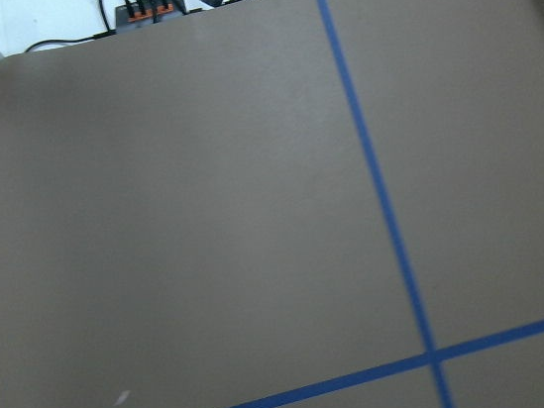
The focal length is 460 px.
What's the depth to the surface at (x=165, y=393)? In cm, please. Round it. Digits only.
40

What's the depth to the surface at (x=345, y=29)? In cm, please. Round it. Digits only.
49

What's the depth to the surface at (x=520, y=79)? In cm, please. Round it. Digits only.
47

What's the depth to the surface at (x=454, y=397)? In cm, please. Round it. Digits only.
39

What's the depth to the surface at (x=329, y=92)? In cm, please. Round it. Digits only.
47

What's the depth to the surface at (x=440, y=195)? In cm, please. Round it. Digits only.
44

